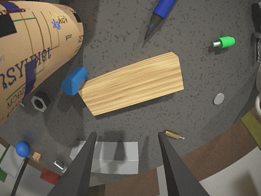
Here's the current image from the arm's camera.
[INFO] farther-by the nut at (42, 98) vs the cap at (74, 80): 1.3 inches
[INFO] the coin at (218, 98) rearward offset from the can at (33, 47): 4.4 inches
[INFO] spatial distance the can at (33, 47) to the cap at (74, 80): 2.5 inches
[INFO] Euclidean the coin at (218, 98)–the box at (111, 156): 7.3 inches
